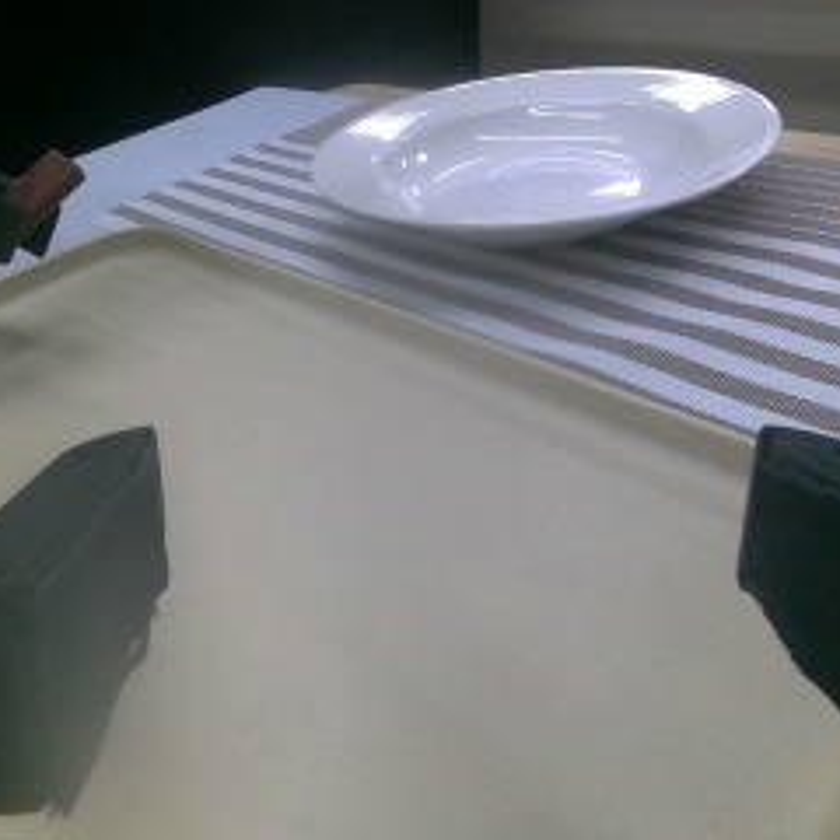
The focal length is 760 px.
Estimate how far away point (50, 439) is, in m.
0.266
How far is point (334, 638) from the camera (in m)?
0.181
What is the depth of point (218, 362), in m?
0.291
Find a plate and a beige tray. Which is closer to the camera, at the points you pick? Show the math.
Plate: at (526, 159), depth ~ 40.2 cm
Beige tray: at (470, 656), depth ~ 17.3 cm
Comparison: 17.3 < 40.2
Closer to the camera: beige tray
